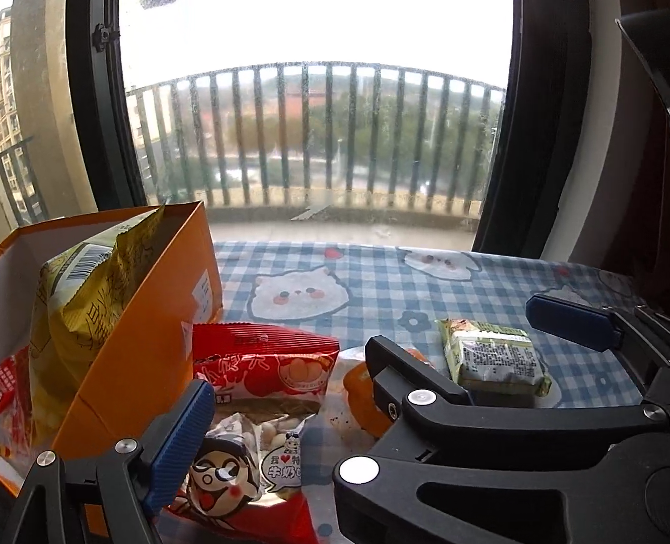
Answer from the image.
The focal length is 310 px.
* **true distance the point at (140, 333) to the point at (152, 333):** 1.3 centimetres
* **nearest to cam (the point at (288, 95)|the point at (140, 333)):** The point at (140, 333)
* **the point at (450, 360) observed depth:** 22.5 centimetres
